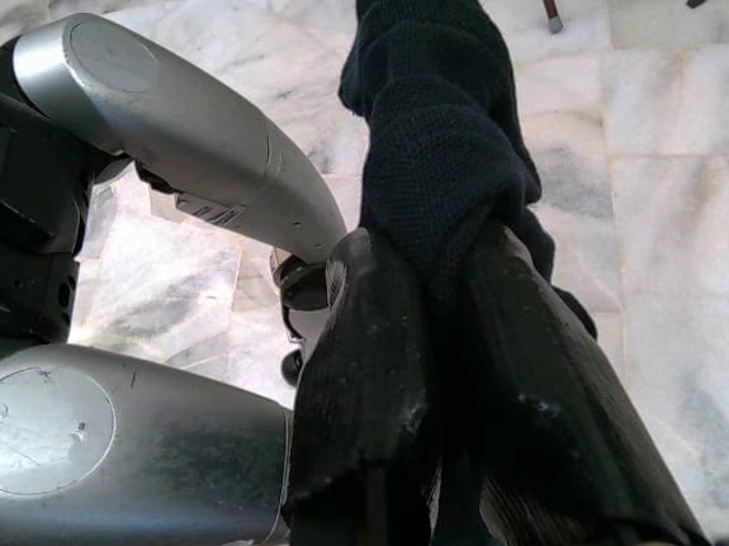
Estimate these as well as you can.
Does this frame include the black garment? Format: JSON
Answer: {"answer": true}
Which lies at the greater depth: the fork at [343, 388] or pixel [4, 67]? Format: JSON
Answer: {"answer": null}
Is it the case that pixel [13, 260] is closer to the camera than pixel [203, 137]? Format: JSON
Answer: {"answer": true}
